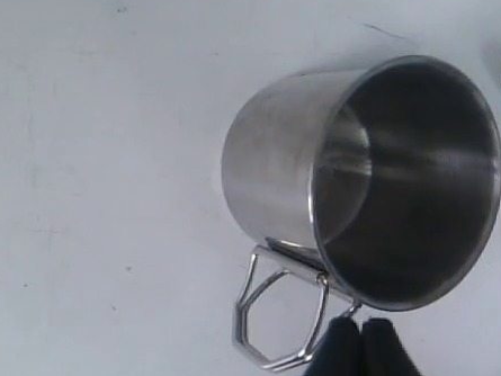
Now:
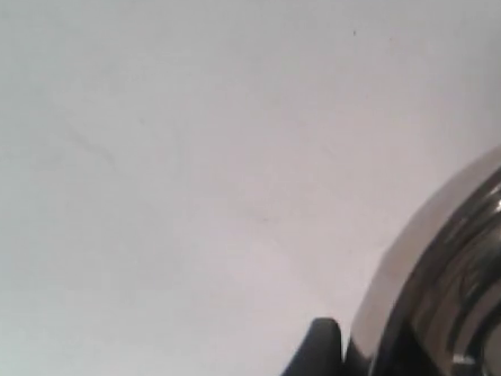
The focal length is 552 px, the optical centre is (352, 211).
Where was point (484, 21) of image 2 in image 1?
[481, 343]
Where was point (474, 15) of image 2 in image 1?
[477, 339]
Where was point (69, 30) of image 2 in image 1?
[297, 326]
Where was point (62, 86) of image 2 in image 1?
[283, 353]
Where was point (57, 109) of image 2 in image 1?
[276, 365]
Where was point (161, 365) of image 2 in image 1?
out of view
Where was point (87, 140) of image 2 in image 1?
out of view
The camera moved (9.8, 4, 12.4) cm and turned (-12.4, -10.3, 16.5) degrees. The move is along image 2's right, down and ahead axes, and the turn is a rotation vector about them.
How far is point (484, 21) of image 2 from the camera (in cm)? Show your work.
Same point in image 1: (481, 343)
Lens distortion: small
Corrected for the turn = (481, 343) rotated by (12.4, 10.3, -16.5) degrees = (604, 169)
Parallax in y = 169 − 21 = 148 px
Pixels from centre = 169 − 211 = -42 px
Depth = (focal length × move down − pixels from centre × move ahead) / parallax = (552 × 4 − (-42) × 12.4) / 148 = (2208 − (-520.8)) / 148 = 2728.8 / 148 = 18.4 cm
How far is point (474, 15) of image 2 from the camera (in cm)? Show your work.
Same point in image 1: (477, 339)
Lens distortion: small
Corrected for the turn = (477, 339) rotated by (12.4, 10.3, -16.5) degrees = (598, 166)
Parallax in y = 166 − 15 = 151 px
Pixels from centre = 166 − 211 = -45 px
Depth = (focal length × move down − pixels from centre × move ahead) / parallax = (552 × 4 − (-45) × 12.4) / 151 = (2208 − (-558)) / 151 = 2766 / 151 = 18.3 cm
